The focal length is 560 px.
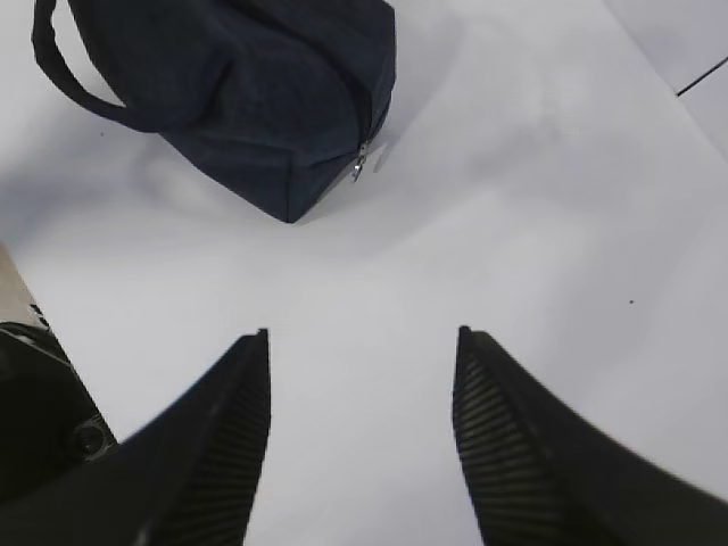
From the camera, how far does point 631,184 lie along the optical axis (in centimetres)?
53.8

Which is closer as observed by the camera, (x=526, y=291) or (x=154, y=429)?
(x=154, y=429)

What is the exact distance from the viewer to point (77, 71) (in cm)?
47.8

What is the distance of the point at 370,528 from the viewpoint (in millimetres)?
427

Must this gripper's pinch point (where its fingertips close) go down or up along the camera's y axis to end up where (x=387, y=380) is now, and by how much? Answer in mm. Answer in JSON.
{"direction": "down", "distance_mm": 80}

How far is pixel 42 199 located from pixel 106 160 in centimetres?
5.7

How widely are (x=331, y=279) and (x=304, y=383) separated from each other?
0.09 m

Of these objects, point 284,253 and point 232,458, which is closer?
point 232,458

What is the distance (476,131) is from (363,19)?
20.8cm

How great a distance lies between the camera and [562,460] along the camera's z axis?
0.239 feet

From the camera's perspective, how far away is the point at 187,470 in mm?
71

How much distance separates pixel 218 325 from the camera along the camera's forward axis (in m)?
0.45

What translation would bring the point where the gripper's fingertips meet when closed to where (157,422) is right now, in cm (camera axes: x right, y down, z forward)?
(-3.0, 0.0, -3.7)

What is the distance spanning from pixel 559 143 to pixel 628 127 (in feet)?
0.26

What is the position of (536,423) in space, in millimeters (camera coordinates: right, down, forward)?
(25, 25, 82)

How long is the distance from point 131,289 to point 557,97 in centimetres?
42.8

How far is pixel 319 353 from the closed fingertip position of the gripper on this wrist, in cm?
34.1

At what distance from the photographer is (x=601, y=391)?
18.97 inches

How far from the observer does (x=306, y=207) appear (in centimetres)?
47.1

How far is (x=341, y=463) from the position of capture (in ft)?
1.43

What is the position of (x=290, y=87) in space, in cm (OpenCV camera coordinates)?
(-4.5, -9.7, 33.0)

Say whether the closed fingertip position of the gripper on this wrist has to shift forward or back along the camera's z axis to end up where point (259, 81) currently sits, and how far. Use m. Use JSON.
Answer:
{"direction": "forward", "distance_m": 0.200}

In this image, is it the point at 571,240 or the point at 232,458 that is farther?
the point at 571,240

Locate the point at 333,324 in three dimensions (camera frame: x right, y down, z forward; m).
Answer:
(-0.027, 0.060, 0.463)

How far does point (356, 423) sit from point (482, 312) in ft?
0.47
